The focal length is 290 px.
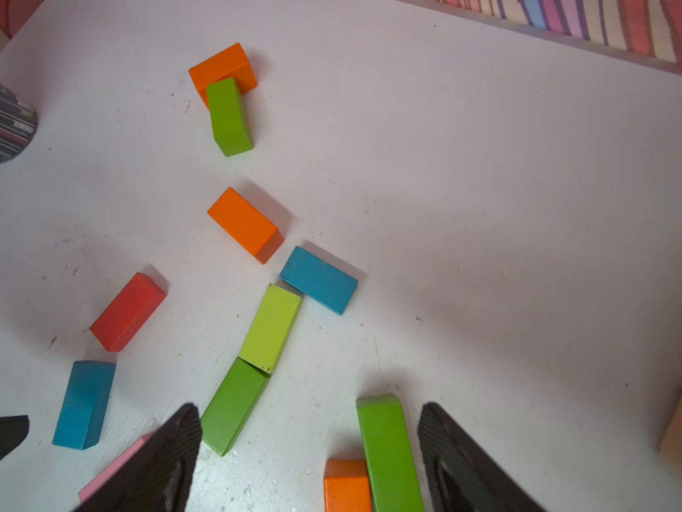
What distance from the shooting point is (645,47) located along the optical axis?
30.9 centimetres

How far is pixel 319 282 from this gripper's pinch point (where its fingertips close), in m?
0.142

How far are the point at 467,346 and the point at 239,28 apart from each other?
39.9cm

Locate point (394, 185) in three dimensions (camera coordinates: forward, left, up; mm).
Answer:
(270, -48, 60)

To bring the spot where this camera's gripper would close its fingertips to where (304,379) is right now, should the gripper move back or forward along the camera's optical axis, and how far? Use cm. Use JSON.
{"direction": "forward", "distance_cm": 13.3}

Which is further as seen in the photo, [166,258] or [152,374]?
[166,258]

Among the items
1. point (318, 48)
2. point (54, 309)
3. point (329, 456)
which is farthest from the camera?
point (318, 48)

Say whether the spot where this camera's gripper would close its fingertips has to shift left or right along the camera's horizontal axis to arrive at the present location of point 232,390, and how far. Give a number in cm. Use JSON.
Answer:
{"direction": "left", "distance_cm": 7.5}

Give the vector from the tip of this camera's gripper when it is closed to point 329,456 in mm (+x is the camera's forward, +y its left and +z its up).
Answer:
(118, 0, -88)

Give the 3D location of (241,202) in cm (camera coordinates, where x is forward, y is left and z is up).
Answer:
(23.7, 8.6, 4.2)

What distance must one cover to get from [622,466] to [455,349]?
0.391 feet

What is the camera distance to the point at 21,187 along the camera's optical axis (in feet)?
0.928

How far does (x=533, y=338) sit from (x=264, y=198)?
0.248 meters

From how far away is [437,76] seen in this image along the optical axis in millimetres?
302

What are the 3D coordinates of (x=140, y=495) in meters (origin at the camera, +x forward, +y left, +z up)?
(0.059, 0.044, -0.049)

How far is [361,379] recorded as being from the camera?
22.7cm

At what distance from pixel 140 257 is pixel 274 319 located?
0.493 feet

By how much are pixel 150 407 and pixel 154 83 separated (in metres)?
0.324

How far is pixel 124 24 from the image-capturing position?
0.341 meters

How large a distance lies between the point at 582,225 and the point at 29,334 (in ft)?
1.635

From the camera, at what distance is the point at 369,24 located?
0.324 meters

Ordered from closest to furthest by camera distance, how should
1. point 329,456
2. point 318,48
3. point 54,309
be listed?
1. point 329,456
2. point 54,309
3. point 318,48

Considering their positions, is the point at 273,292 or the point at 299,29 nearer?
the point at 273,292

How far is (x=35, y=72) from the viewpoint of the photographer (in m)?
0.326

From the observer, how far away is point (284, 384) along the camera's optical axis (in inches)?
8.94

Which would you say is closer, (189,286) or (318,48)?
(189,286)

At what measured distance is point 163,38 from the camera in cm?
33.2
